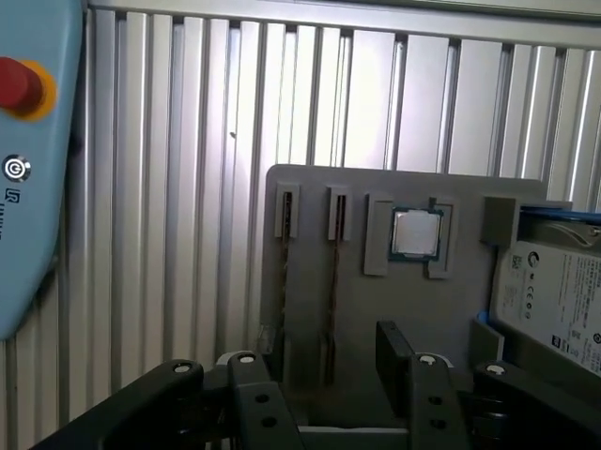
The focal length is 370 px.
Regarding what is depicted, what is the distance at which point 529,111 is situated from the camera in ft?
0.89

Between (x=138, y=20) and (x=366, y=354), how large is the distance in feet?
0.96

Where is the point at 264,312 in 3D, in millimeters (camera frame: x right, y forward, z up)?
(-28, 276, -62)

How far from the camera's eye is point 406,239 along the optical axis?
0.26 metres

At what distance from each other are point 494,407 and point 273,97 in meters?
0.23

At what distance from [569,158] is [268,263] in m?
0.24

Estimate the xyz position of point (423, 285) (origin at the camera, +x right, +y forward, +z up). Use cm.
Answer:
(9.1, 27.6, -4.2)

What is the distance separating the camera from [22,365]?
28.2 cm

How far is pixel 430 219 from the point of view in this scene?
26.0 cm

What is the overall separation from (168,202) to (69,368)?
152 millimetres

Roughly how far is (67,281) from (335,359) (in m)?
0.21

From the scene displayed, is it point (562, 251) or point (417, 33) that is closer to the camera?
point (562, 251)

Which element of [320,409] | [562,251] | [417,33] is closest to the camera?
[562,251]

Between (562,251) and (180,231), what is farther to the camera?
(180,231)

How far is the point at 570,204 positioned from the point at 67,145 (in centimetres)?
32.8

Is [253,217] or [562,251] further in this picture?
[253,217]

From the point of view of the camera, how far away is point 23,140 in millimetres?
232

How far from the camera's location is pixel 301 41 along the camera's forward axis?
0.26m

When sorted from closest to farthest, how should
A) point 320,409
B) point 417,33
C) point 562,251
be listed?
point 562,251 < point 417,33 < point 320,409

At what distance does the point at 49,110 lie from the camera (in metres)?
0.23

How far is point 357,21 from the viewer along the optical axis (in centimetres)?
26.2

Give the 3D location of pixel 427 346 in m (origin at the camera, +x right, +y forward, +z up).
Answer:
(0.097, 0.282, -0.090)

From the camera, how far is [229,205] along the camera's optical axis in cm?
27.3
